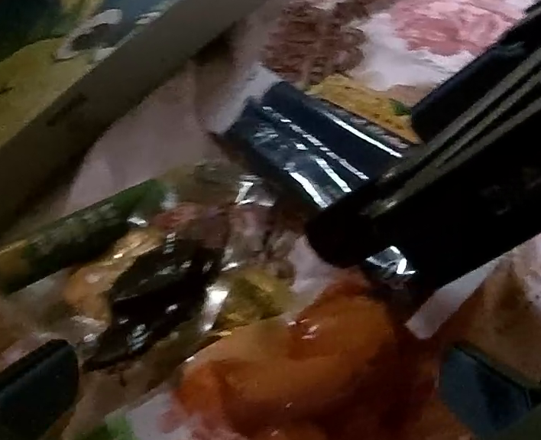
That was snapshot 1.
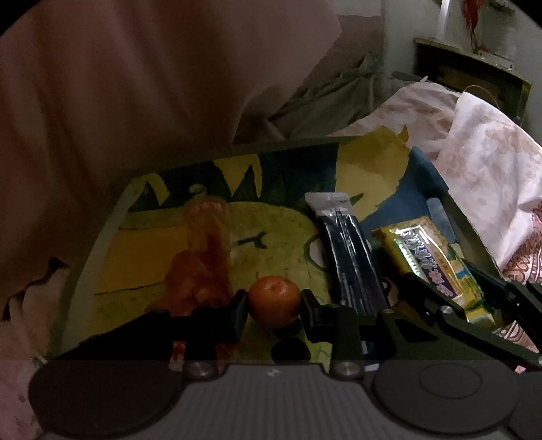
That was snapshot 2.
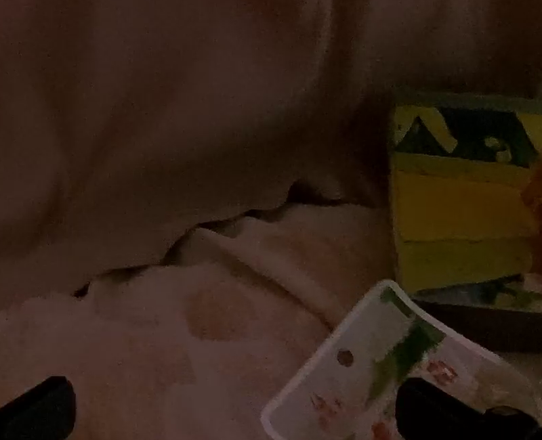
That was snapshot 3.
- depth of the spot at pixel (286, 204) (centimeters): 35
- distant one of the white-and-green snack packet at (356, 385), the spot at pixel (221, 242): spot at pixel (221, 242)
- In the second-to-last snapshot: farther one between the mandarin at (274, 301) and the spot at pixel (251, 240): spot at pixel (251, 240)
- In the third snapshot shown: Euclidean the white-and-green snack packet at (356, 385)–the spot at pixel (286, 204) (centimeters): 17
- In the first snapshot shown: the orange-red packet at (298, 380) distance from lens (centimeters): 15
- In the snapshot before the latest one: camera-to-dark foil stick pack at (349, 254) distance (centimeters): 19
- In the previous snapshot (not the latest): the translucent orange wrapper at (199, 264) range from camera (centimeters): 17
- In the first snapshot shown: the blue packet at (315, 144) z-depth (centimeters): 22
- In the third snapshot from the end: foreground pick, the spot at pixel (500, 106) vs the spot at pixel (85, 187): spot at pixel (500, 106)
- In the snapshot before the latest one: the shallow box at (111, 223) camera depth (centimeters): 24
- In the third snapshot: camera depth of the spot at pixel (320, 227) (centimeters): 33
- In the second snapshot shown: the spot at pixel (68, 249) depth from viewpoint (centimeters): 21
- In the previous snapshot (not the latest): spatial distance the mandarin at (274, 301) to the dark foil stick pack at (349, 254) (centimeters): 8
